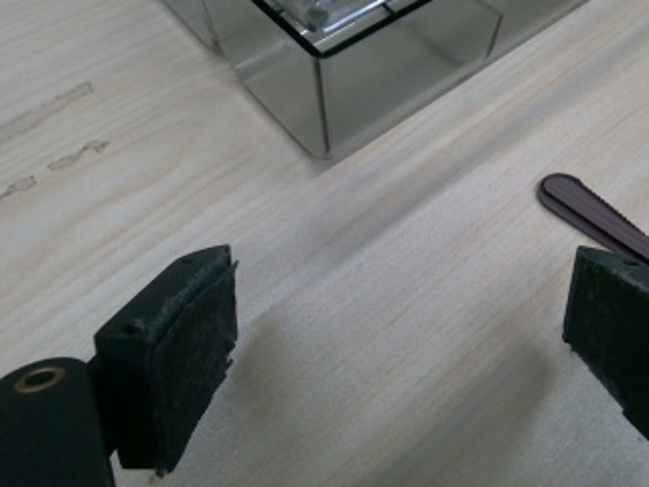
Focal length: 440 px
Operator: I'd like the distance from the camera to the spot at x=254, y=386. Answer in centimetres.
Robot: 10.9
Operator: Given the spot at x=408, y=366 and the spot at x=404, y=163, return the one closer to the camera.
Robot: spot at x=408, y=366
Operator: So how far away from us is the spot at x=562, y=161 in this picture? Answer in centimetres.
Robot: 12.9
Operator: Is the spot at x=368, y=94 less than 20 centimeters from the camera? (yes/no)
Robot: yes
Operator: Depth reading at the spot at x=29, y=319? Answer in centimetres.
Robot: 12.2
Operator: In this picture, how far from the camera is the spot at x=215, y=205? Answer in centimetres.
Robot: 13.3
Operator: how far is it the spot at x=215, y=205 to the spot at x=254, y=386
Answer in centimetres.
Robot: 5.4
